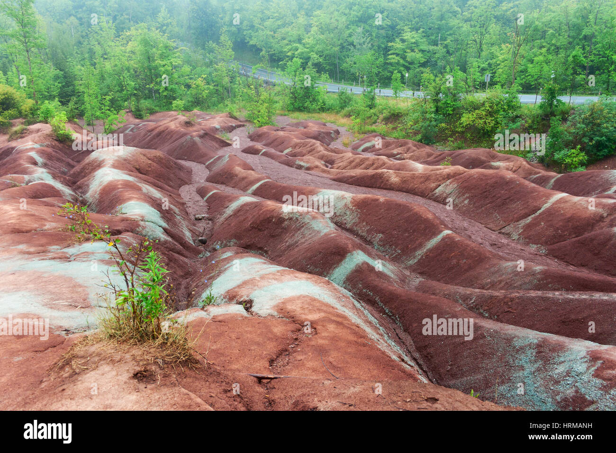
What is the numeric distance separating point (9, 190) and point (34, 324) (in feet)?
70.1

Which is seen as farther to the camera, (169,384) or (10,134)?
(10,134)

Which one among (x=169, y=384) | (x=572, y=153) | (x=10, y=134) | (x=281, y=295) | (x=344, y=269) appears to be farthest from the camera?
(x=10, y=134)

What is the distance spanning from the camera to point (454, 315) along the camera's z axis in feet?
47.1

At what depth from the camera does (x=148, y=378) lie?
4.90 m

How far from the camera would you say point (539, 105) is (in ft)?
143

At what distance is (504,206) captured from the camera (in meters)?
26.7

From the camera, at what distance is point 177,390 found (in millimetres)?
4746

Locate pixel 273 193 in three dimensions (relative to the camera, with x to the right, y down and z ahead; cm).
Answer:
(-315, -302, 3256)

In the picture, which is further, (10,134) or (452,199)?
(10,134)

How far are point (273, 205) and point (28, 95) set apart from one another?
59.4 metres

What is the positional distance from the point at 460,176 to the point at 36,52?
8794cm

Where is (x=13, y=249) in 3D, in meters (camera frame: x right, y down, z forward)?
(-12.11, 0.93, 14.62)

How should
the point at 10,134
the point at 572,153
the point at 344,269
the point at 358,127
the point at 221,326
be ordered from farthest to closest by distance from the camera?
the point at 358,127 > the point at 10,134 > the point at 572,153 > the point at 344,269 > the point at 221,326

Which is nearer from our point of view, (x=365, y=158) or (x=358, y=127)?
(x=365, y=158)

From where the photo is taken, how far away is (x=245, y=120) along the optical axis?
251 ft

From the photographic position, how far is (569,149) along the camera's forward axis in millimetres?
37000

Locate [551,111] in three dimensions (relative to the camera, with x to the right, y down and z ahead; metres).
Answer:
(29.32, -13.90, 42.78)

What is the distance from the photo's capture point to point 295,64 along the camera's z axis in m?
79.1

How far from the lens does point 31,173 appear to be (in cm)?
3141

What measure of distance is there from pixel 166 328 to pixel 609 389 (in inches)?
425

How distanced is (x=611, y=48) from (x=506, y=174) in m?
44.4

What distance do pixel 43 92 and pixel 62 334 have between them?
7042cm
